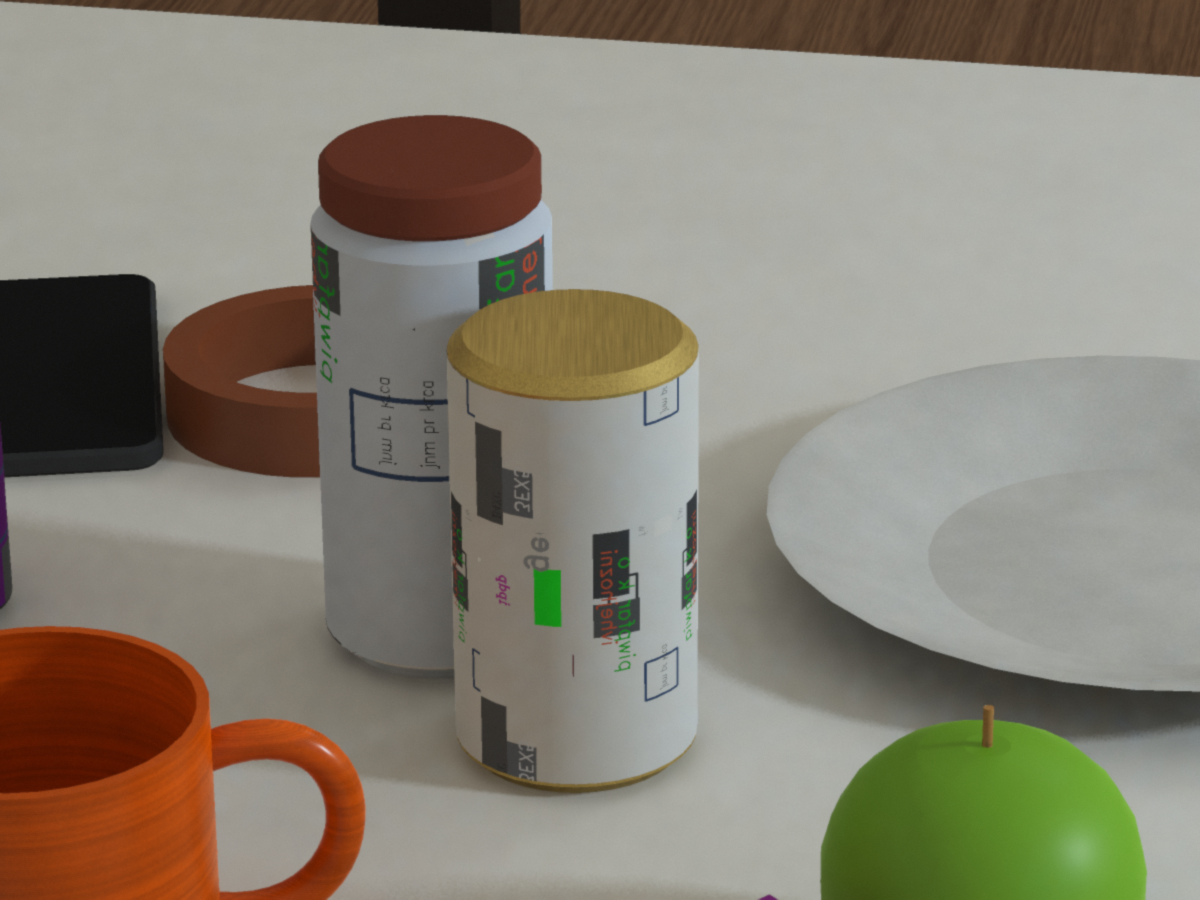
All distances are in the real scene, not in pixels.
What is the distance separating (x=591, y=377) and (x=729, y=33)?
245.2cm

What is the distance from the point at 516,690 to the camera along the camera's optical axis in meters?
1.09

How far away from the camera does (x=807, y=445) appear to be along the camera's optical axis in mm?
1257

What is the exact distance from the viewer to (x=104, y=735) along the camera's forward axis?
3.376 feet

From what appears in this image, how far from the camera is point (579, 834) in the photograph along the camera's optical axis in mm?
1088

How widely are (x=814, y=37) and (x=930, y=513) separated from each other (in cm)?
225.5

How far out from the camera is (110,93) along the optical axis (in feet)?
5.26

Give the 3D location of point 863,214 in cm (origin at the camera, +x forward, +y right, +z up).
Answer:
(148.5, 9.5, 8.5)

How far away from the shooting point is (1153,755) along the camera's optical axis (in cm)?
112.4

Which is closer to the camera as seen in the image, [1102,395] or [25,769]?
[25,769]

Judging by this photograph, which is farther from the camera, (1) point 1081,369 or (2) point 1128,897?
(1) point 1081,369

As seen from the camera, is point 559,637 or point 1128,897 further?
point 559,637

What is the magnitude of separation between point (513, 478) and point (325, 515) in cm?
11.1

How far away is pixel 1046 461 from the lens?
1.28 metres

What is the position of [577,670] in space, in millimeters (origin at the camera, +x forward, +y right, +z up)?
(1087, -6, -58)

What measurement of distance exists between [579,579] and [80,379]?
1.026 ft

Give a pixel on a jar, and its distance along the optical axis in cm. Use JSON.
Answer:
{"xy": [381, 353], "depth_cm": 112.1}

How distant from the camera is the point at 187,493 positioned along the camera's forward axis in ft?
4.19
